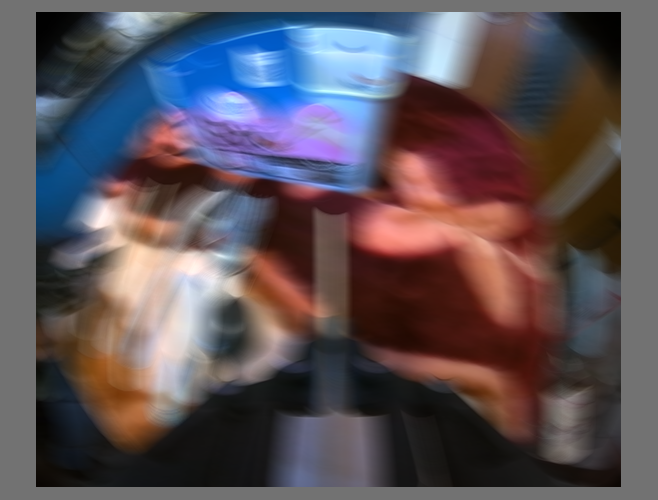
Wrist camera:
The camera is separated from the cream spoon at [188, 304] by 11.5 cm.
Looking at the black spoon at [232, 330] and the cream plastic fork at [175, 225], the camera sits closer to the black spoon.
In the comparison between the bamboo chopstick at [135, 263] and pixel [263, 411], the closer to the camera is pixel [263, 411].
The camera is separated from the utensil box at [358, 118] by 10.9 cm.
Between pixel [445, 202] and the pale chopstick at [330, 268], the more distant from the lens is pixel [445, 202].
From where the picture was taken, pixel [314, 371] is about 7.8 cm away.
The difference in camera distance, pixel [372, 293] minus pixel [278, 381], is 6.5 cm.
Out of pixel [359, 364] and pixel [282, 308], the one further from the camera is pixel [282, 308].
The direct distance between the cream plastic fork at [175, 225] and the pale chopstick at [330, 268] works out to 12.5 cm.
